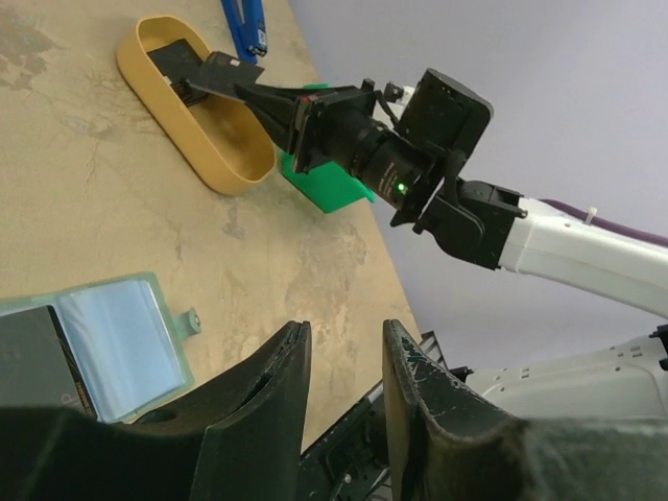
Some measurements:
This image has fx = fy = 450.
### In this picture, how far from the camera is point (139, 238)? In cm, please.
40.4 cm.

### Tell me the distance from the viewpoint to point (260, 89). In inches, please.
17.2 in.

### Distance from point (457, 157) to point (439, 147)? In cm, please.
1.7 cm.

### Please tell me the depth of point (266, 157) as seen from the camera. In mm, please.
542 mm.

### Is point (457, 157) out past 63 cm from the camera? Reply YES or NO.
NO.

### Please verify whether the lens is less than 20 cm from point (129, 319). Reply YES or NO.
NO.

